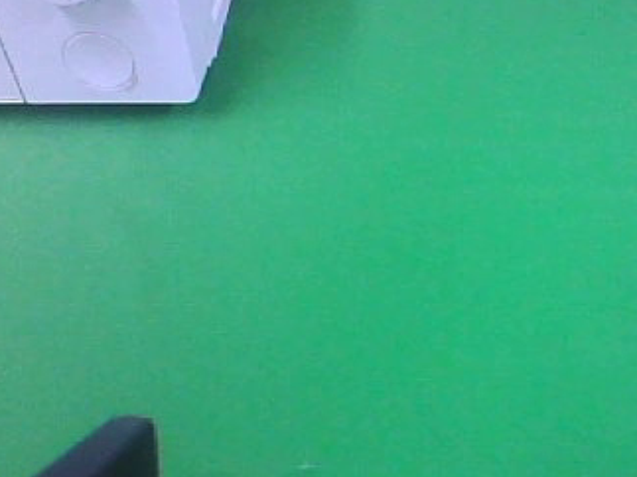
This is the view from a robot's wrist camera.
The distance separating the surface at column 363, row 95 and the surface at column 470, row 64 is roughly 6.6cm.
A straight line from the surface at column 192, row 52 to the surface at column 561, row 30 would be 21.7cm long.
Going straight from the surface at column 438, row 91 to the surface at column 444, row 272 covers 12.9cm.
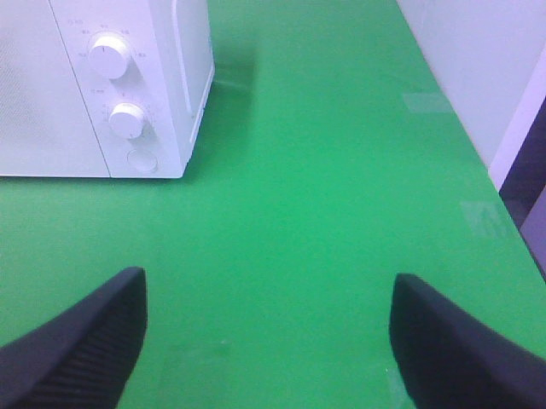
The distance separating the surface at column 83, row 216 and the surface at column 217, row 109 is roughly 26.3cm.
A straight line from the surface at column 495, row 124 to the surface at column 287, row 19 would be 50.6cm long.
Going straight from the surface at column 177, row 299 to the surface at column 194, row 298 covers 1.6cm.
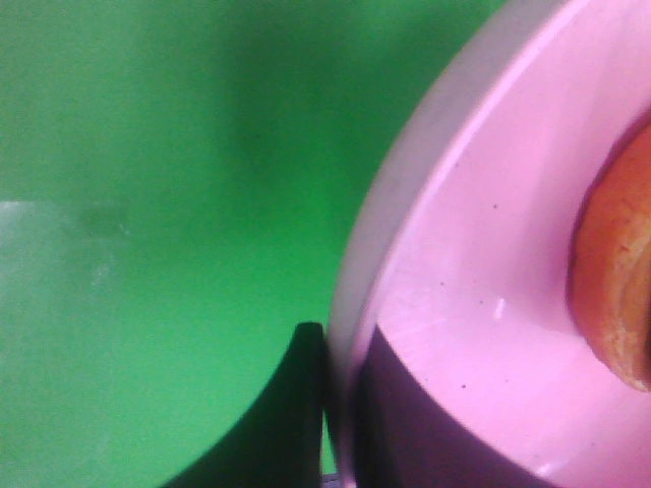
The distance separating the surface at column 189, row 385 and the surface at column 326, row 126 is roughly 12.0cm.
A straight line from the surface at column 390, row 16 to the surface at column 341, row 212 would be 7.9cm long.
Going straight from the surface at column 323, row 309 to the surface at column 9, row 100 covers 14.1cm.
